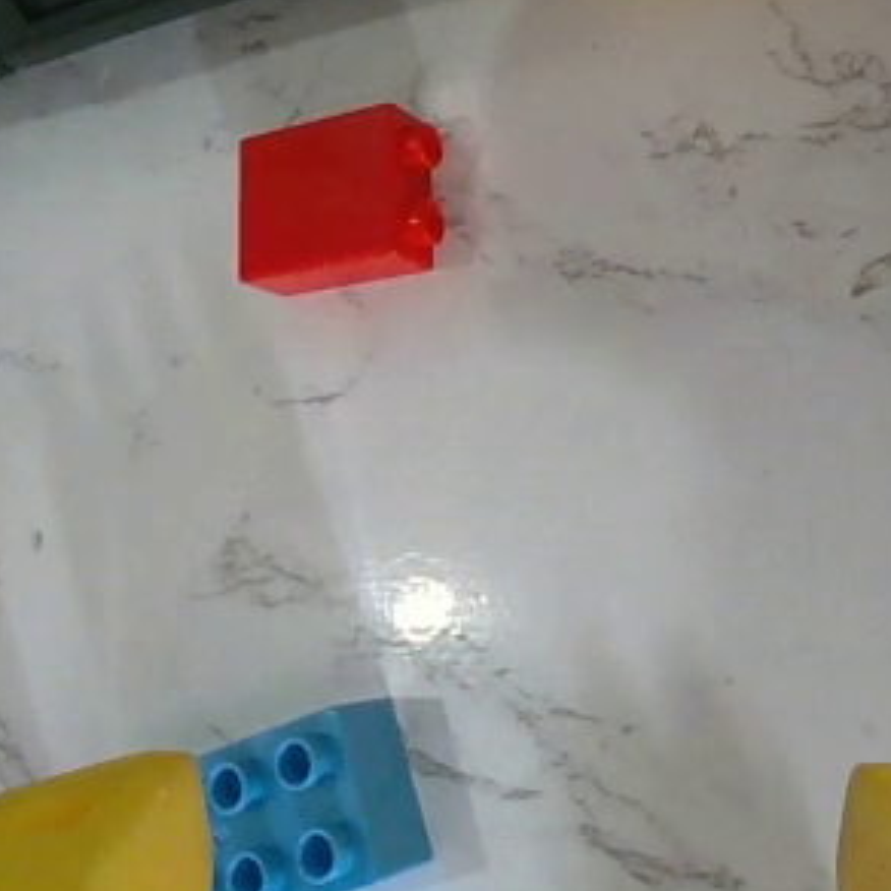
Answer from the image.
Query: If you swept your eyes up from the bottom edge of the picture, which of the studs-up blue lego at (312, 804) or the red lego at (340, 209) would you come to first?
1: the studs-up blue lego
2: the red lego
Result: 1: the studs-up blue lego
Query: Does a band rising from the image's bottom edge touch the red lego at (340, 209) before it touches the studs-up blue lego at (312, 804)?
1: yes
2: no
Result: 2: no
